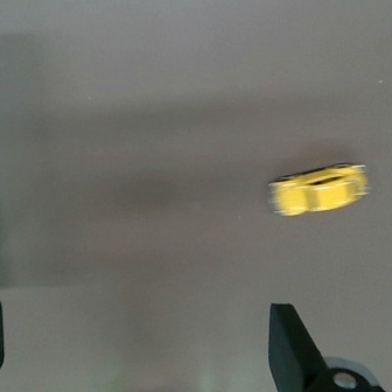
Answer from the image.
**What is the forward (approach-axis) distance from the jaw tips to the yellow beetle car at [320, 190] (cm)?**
That'd be 36.2 cm.

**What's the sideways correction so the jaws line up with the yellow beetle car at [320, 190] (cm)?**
Around 18.9 cm to the right.

